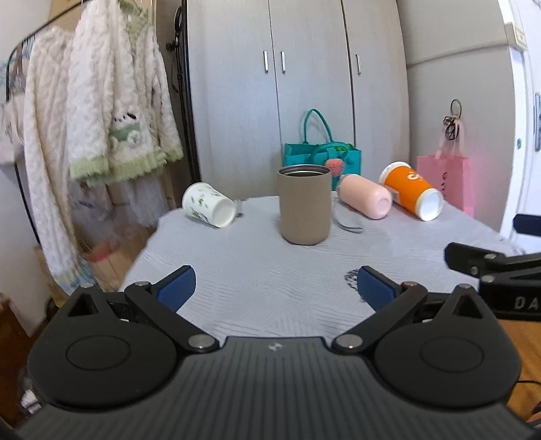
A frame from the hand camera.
After rotating the image 180 degrees, does the taupe metal cup at (305, 194) appear to the left of the orange cup at (410, 190)?
Options: yes | no
no
Sweeping a vertical line from the image's left edge toward its right, would it reach the taupe metal cup at (305, 194) before the orange cup at (410, 190)?
Options: no | yes
yes
